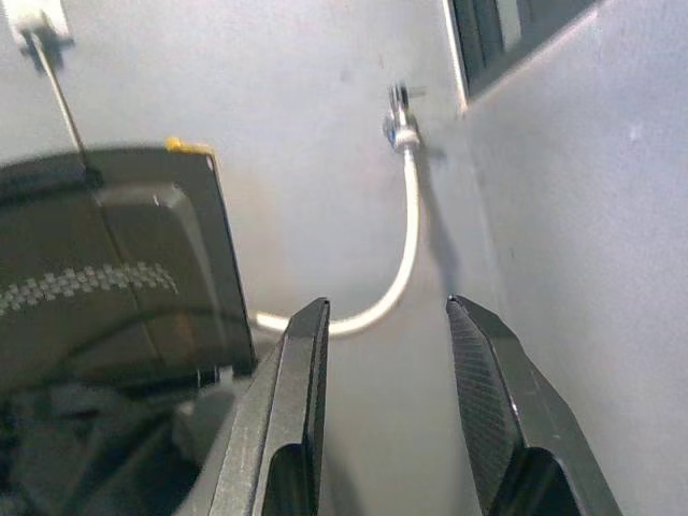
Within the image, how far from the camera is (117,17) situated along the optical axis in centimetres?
60.2

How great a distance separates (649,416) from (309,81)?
590mm

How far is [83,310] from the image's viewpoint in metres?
0.481

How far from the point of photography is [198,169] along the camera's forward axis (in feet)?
1.505

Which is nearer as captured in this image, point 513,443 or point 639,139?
point 513,443

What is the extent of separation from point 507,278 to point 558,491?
0.648 meters

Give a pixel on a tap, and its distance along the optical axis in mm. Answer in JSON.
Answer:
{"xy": [398, 129], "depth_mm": 628}

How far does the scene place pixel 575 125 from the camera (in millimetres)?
473

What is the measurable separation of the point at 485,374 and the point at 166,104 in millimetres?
647

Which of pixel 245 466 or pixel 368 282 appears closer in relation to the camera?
pixel 245 466

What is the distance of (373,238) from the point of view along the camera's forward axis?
667 mm

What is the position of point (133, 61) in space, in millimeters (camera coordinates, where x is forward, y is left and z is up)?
(608, 295, 268)

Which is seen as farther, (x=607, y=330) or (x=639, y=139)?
(x=607, y=330)

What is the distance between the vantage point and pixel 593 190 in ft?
1.528

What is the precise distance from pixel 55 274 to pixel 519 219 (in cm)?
58.8

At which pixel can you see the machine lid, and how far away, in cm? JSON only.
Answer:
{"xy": [109, 270], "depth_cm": 48.0}

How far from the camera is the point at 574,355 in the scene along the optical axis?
54.5cm

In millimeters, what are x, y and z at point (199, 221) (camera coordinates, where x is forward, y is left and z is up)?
(469, 156, 33)

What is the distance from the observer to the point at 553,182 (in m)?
0.530
